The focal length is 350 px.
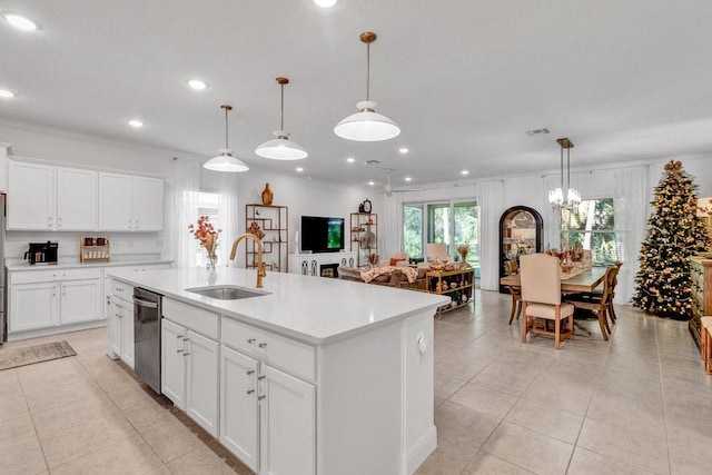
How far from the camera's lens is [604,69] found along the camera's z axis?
2939 mm

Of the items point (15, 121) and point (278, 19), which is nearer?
point (278, 19)

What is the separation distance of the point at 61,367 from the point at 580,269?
6.60 meters

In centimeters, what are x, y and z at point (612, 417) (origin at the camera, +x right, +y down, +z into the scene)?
(187, 131, 255)

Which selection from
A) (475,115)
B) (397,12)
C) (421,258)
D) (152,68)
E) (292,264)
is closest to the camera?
(397,12)

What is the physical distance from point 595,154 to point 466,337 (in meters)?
4.03

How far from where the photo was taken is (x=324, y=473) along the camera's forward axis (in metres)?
1.49

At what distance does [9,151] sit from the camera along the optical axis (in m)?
4.44

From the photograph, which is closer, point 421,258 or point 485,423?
point 485,423

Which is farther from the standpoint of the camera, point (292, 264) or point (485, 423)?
point (292, 264)

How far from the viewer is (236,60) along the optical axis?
2.85m

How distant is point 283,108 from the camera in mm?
3770

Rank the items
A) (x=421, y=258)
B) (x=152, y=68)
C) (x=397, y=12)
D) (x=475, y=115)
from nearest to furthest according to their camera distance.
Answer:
(x=397, y=12), (x=152, y=68), (x=475, y=115), (x=421, y=258)

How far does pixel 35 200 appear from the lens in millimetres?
4457

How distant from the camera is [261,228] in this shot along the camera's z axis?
747 centimetres

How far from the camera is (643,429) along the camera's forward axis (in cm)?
239

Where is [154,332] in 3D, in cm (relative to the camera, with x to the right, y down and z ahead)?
(-157, 73, 271)

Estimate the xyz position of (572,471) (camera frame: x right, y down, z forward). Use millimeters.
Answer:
(1230, 1328, 1986)

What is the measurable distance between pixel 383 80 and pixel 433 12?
99 centimetres

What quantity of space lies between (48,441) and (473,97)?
442 cm

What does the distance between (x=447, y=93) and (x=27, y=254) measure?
5571 mm

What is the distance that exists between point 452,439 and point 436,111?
3.25 m

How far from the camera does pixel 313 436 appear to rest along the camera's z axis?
149 cm
